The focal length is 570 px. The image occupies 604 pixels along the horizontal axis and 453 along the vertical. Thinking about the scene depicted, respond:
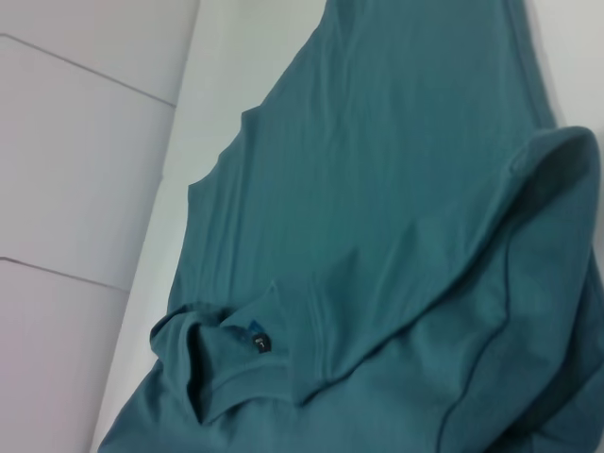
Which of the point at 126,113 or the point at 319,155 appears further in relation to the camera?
the point at 126,113

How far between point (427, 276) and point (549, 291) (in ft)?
0.227

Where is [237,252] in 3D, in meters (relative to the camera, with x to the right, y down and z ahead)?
(-0.066, 0.022, 0.539)

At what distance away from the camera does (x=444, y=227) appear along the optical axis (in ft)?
0.918

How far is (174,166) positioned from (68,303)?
291 mm

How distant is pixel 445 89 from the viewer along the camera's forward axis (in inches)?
12.76

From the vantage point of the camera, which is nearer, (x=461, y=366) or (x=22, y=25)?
(x=461, y=366)

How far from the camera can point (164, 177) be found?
1023 mm

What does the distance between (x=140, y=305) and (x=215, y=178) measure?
0.984 feet

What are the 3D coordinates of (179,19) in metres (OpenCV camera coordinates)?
(-0.268, -0.441, 1.212)

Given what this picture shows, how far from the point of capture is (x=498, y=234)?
0.249 m

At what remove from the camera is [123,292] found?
102.4 centimetres

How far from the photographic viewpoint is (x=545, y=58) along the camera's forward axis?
262 millimetres

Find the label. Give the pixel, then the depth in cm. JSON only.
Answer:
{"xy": [260, 341], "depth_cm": 40.9}

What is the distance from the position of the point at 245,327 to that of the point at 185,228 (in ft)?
1.063

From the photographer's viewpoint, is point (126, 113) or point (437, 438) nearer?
point (437, 438)

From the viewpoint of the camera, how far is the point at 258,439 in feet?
1.222

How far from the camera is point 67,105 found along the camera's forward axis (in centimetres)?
104.7
